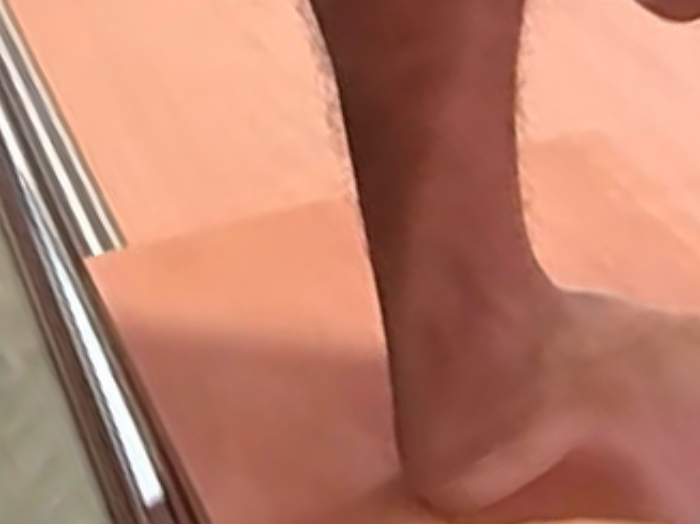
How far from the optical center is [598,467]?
2.109ft

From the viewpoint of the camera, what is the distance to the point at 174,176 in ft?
2.828

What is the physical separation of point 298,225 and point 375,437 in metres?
0.210

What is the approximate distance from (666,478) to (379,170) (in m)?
0.224

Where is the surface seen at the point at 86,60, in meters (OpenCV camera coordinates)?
(-0.200, -0.153, 1.003)

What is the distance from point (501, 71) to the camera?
542 mm

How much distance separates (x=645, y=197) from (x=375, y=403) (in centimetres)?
25.8

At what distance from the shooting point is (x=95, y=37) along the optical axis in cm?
104.3

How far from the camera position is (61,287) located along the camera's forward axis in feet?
3.425

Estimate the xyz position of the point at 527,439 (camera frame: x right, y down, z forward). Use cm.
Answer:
(8.2, 8.2, 59.4)

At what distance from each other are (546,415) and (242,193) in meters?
0.330

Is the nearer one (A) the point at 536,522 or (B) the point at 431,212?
(B) the point at 431,212

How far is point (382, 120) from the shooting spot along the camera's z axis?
541mm

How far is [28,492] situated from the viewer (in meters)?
1.236

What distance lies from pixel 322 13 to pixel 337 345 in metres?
0.234

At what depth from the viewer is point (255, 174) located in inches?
34.23

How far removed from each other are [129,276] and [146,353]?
0.262 ft

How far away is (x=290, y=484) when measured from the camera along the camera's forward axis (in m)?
0.637

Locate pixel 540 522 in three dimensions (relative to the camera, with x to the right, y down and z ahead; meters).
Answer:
(0.093, 0.127, 0.624)
